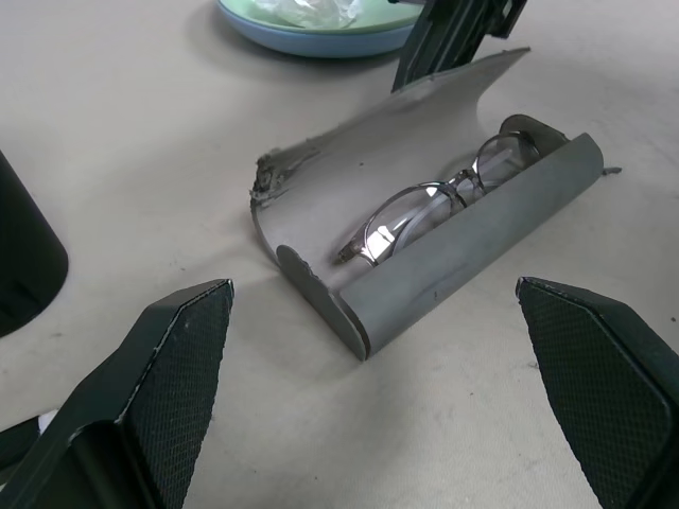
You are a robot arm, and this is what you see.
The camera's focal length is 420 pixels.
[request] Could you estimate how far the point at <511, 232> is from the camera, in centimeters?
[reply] 18.5 centimeters
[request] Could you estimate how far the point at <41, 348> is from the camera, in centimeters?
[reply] 17.0 centimeters
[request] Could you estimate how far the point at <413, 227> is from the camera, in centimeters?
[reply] 19.2 centimeters
